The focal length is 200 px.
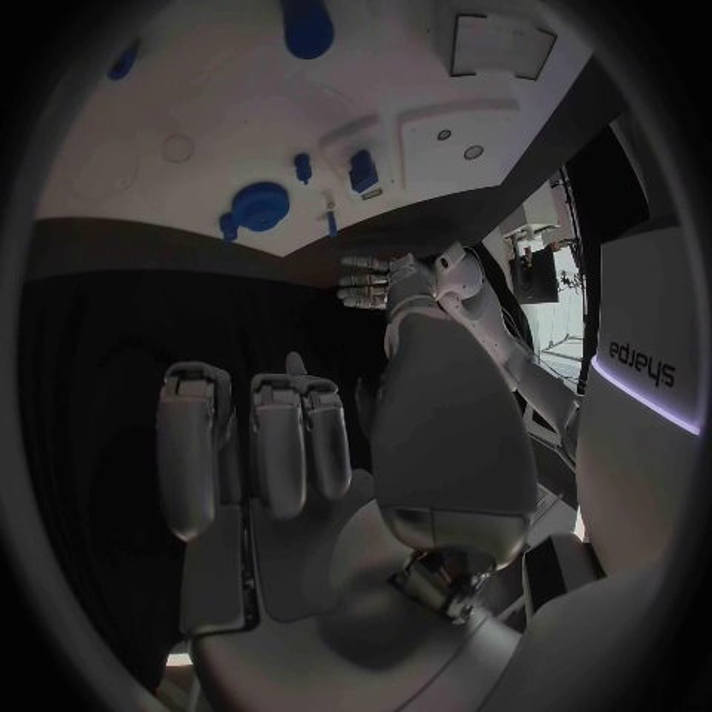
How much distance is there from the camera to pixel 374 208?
25.6 centimetres

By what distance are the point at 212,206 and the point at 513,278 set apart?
196.4cm

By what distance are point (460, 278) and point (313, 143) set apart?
309 mm

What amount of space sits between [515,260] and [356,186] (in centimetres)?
184.6

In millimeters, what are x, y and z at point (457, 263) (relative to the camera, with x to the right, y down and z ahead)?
(193, -133, 317)

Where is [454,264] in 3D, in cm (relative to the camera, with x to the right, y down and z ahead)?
(18.6, -13.0, 31.6)

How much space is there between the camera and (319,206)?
22.4 cm

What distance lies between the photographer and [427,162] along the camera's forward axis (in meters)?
0.164

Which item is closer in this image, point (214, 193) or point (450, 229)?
point (214, 193)

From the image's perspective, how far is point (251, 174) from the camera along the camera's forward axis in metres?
0.134

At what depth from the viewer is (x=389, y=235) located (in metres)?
0.382

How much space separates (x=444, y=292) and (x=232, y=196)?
1.196 feet

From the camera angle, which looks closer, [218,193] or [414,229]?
[218,193]

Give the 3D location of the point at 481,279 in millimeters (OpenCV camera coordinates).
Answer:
(256, -119, 332)

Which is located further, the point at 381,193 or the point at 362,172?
the point at 381,193

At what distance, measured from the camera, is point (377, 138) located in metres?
0.128

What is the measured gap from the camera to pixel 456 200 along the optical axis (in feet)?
0.888

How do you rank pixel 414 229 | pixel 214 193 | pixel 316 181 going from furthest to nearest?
pixel 414 229 > pixel 316 181 > pixel 214 193

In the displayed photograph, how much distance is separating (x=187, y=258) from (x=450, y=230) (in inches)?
20.70

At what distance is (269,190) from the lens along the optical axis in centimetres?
15.4

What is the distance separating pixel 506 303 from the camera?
1.155 meters

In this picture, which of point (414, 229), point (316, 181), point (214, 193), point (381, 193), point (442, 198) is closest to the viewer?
point (214, 193)

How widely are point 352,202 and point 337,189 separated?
3.4 centimetres
